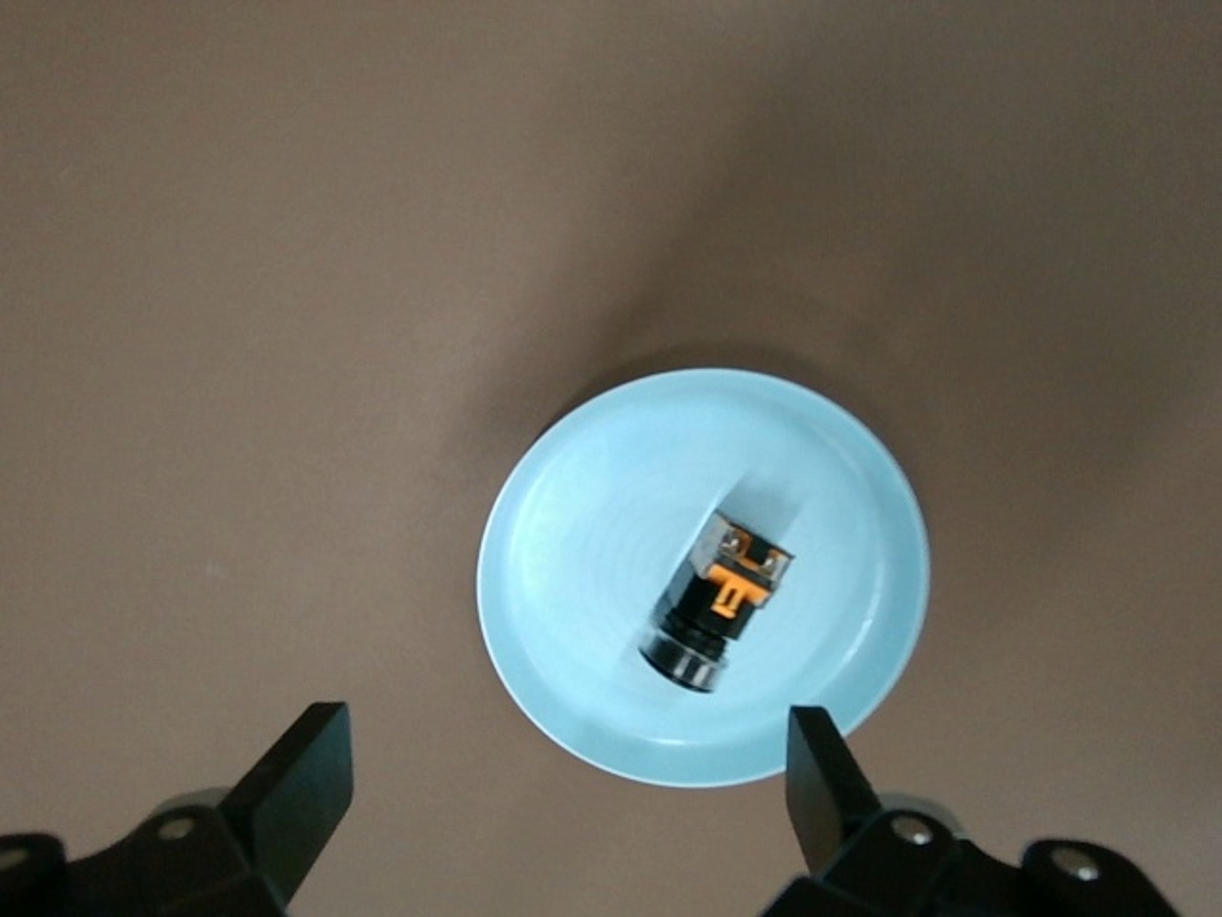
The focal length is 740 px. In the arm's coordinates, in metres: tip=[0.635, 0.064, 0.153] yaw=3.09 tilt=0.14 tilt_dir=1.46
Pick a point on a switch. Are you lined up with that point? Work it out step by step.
Switch: pixel (722, 608)
Where the gripper would land: (595, 536)
Offset right in the image ≈ 0.050 m
Offset up in the image ≈ -0.018 m
Image right, in the arm's axes = (cos(yaw), sin(yaw)) = (cos(3.09), sin(3.09)) = (-0.999, 0.052)
Image up, in the arm's axes = (-sin(yaw), cos(yaw)) = (-0.052, -0.999)
Move = offset right × image right + offset up × image up = 0.050 × (-0.999, 0.052) + (-0.018) × (-0.052, -0.999) = (-0.049, 0.021) m
New position = tip + move = (0.635, 0.064) + (-0.049, 0.021) = (0.586, 0.085) m
Distance to move = √((-0.049)² + 0.021²) = 0.053 m
Lined up (within 0.02 m)? 0.053 ≥ 0.02, so no
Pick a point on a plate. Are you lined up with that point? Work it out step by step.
Plate: pixel (573, 574)
Where the gripper would land: (595, 536)
Offset right in the image ≈ -0.009 m
Offset up in the image ≈ -0.016 m
Image right, in the arm's axes = (cos(yaw), sin(yaw)) = (cos(3.09), sin(3.09)) = (-0.999, 0.052)
Image up, in the arm's axes = (-sin(yaw), cos(yaw)) = (-0.052, -0.999)
Move = offset right × image right + offset up × image up = -0.009 × (-0.999, 0.052) + (-0.016) × (-0.052, -0.999) = (0.010, 0.016) m
New position = tip + move = (0.635, 0.064) + (0.010, 0.016) = (0.645, 0.080) m
Distance to move = √(0.010² + 0.016²) = 0.019 m
Lined up (within 0.02 m)? 0.019 < 0.02, so yes
